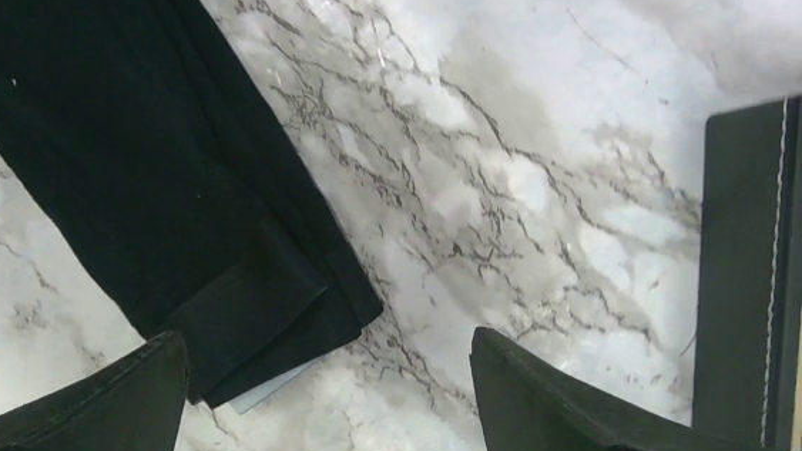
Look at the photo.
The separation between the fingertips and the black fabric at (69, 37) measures 14.3 centimetres.
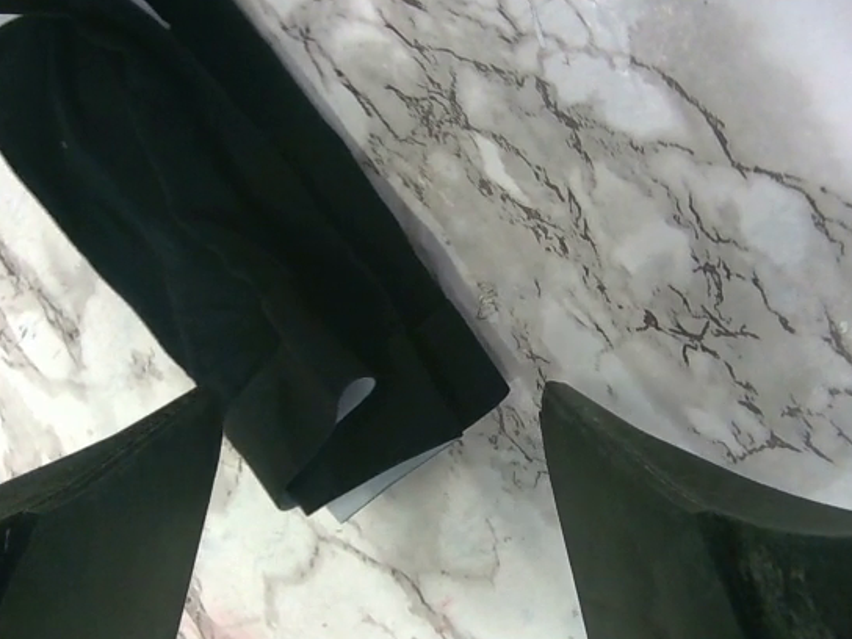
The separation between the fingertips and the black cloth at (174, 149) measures 9.0 centimetres.
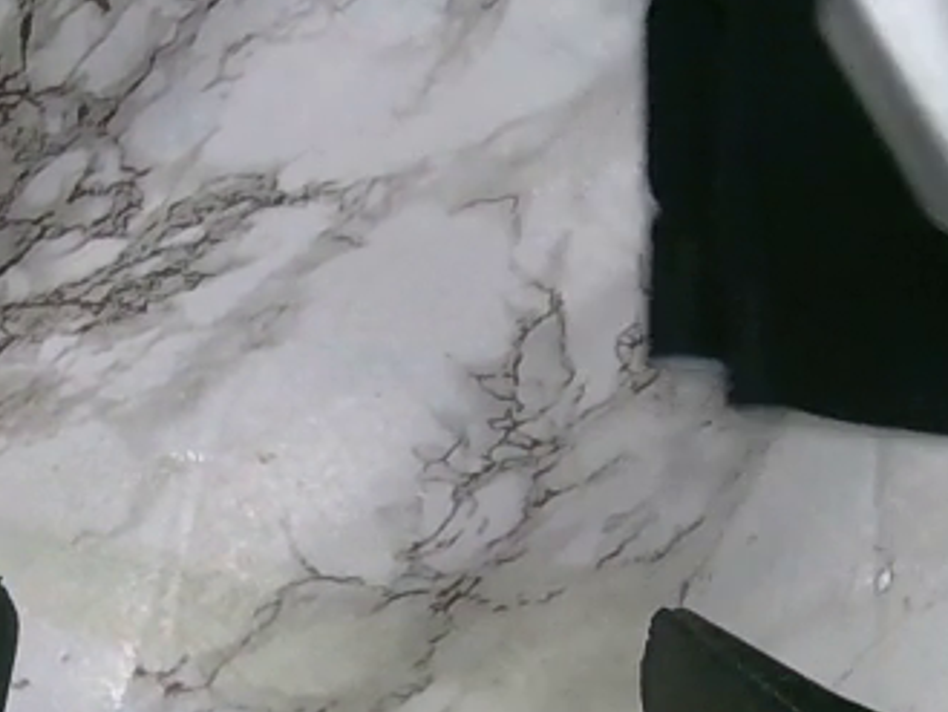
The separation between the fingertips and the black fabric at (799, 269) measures 19.6 centimetres.
